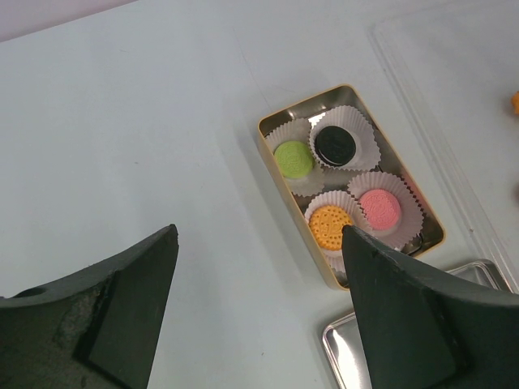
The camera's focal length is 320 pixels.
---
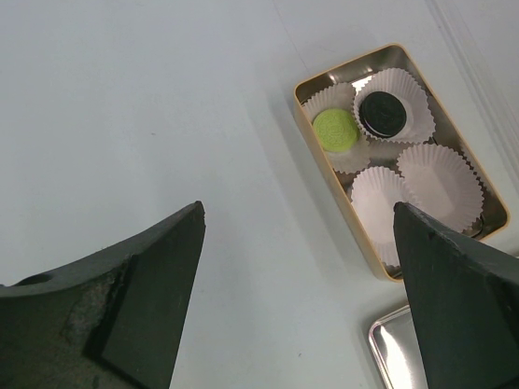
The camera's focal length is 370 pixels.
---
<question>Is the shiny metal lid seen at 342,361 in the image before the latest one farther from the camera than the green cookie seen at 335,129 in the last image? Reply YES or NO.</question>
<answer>NO</answer>
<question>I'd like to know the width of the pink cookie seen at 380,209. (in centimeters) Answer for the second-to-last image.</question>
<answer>~3.7 cm</answer>
